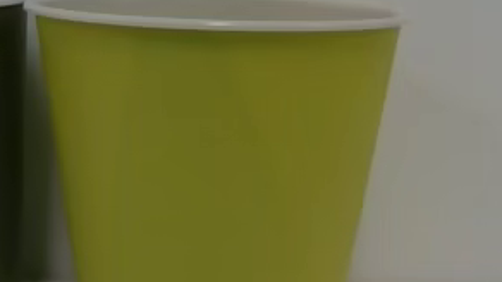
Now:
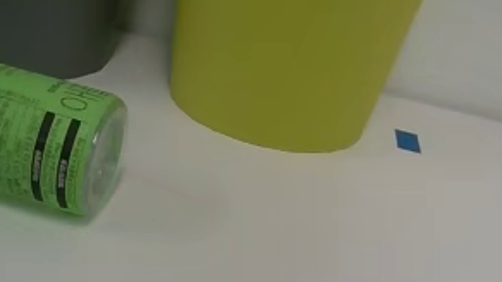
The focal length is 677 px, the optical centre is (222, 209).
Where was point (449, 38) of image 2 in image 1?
[404, 224]
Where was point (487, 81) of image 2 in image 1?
[457, 259]
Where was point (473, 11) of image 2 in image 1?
[424, 192]
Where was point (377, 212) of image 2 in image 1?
out of view
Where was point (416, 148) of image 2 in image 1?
out of view
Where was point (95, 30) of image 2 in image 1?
out of view
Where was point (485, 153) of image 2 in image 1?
out of view
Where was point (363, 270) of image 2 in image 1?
out of view
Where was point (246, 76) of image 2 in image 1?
out of view
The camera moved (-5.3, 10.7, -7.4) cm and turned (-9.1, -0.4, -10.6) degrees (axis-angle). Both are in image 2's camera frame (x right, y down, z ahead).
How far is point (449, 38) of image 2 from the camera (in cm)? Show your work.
Same point in image 1: (404, 224)
Lens distortion: small
With the camera's turn undone = (404, 224) rotated by (9.1, 0.4, 10.6) degrees = (414, 151)
Shift in y = 151 - 38 = 113 px
Pixels from centre = 151 - 209 = -58 px
Depth = (focal length * move down - pixels from centre * move ahead) / shift = (677 * 10.7 - (-58) * (-7.4)) / 113 = (7243.9 - 429.2) / 113 = 6814.7 / 113 = 60.3 cm
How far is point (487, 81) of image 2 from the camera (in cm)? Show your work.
Same point in image 1: (457, 259)
Lens distortion: small
With the camera's turn undone = (457, 259) rotated by (9.1, 0.4, 10.6) degrees = (458, 195)
Shift in y = 195 - 81 = 114 px
Pixels from centre = 195 - 209 = -14 px
Depth = (focal length * move down - pixels from centre * move ahead) / shift = (677 * 10.7 - (-14) * (-7.4)) / 114 = (7243.9 - 103.6) / 114 = 7140.3 / 114 = 62.6 cm
